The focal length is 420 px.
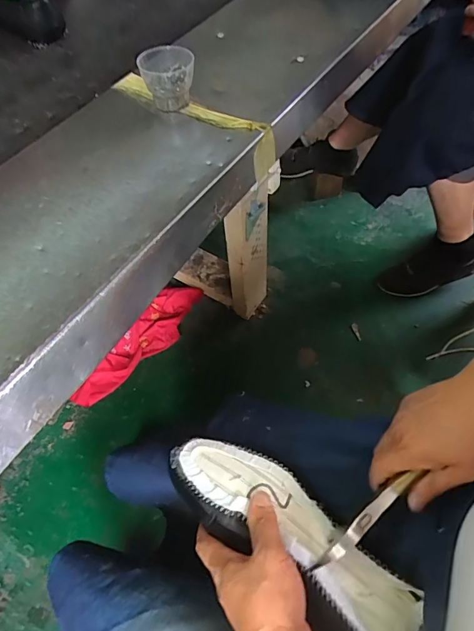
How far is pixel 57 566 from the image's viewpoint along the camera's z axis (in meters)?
0.45

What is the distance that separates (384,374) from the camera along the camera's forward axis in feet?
3.38

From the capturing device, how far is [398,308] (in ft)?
3.74

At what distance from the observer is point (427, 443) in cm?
34.5

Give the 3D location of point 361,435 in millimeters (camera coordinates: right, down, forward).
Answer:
(137, 133, 461)

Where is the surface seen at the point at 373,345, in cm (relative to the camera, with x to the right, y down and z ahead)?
(35.4, 7.7, 107.9)

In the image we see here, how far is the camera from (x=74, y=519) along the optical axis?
0.92 meters

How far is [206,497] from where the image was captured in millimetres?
393

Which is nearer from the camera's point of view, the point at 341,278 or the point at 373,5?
the point at 373,5

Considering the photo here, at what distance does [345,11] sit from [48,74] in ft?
1.66

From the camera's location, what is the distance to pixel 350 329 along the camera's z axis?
1.12 metres

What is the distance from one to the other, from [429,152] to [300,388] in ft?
1.97

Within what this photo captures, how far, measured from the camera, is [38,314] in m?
0.36

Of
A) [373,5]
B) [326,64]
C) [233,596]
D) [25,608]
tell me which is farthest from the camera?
[25,608]

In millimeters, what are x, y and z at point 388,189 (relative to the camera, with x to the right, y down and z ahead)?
(344, -286, 944)

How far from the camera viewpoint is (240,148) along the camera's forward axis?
459 millimetres

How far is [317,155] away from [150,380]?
80.8 centimetres

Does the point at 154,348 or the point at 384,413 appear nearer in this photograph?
the point at 384,413

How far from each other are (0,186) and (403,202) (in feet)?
4.07

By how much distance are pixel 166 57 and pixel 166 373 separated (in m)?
0.76

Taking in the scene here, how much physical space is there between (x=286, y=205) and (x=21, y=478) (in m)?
1.09

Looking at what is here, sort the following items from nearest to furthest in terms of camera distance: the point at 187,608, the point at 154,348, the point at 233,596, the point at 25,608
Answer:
the point at 233,596, the point at 187,608, the point at 25,608, the point at 154,348
